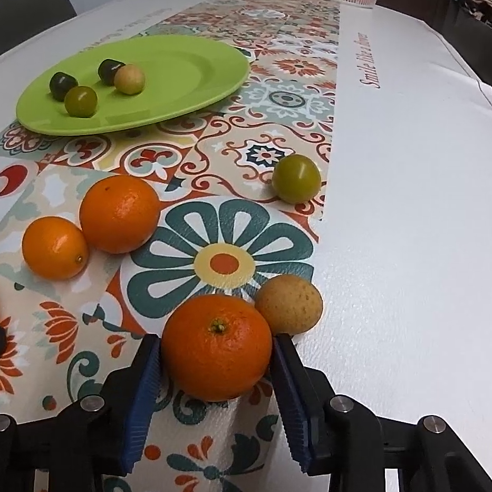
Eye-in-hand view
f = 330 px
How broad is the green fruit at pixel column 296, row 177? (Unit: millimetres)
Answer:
Roughly 28 mm.
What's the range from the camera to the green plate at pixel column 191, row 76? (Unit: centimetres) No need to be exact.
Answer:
Roughly 27 cm.
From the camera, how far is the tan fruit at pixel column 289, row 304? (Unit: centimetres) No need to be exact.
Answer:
Roughly 12 cm.
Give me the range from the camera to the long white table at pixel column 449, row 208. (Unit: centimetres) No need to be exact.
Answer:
Roughly 18 cm.
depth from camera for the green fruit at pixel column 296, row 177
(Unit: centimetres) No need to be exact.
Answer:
Roughly 17 cm.
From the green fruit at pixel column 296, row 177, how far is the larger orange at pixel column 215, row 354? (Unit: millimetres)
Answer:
Roughly 107 mm.
